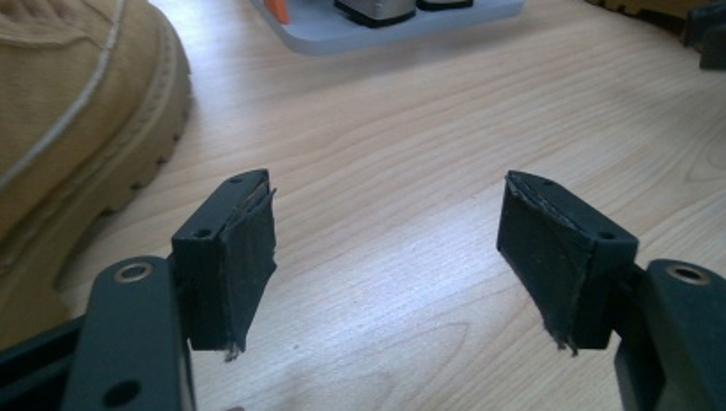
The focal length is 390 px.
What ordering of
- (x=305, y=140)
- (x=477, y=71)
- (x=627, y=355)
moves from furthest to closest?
1. (x=477, y=71)
2. (x=305, y=140)
3. (x=627, y=355)

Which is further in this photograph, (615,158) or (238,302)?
(615,158)

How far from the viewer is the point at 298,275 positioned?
0.555ft

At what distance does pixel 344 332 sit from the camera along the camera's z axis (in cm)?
15.5

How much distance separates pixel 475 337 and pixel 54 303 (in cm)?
16.2

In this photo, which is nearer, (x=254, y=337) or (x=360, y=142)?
(x=254, y=337)

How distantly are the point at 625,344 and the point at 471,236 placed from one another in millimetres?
121

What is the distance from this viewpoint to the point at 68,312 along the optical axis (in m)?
0.15

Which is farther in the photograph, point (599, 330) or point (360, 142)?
point (360, 142)

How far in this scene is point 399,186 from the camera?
208mm

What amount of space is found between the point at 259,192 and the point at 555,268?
0.07 m

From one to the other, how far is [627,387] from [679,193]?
213mm

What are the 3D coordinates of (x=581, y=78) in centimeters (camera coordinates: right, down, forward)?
(17.0, -9.8, 29.6)

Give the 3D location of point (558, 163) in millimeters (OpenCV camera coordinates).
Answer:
(118, -25, 231)

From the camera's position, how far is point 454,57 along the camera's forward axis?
0.978ft

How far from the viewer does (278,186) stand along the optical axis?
0.657 ft

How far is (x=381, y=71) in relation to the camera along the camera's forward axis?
0.28m

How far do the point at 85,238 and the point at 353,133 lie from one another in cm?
14.5

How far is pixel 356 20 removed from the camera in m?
0.30

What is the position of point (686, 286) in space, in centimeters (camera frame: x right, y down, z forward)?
(5.5, 1.4, 6.5)

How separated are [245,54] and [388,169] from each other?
14.6 cm

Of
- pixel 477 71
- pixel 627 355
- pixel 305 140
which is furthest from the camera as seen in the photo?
pixel 477 71

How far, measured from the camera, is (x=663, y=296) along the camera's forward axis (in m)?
0.06
